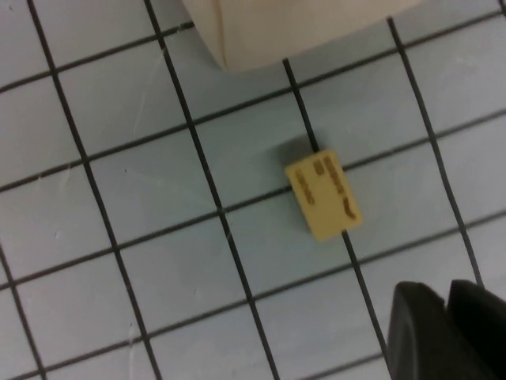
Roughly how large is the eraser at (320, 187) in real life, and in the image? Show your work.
Actual size: about 3.6 cm
Edges: (307, 157), (341, 233)
Size in the image = sqrt((341 - 307)^2 + (233 - 157)^2) = 83 px
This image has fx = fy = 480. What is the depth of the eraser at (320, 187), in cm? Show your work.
Distance = focal length * actual size / size in the image = 480 * 3.6 / 83 = 20.8 cm
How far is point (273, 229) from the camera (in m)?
0.213
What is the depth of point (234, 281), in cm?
21.3
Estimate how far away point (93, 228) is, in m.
0.213
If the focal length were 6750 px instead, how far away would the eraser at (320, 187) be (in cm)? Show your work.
Distance = focal length * actual size / size in the image = 6750 * 3.6 / 83 = 292.8 cm
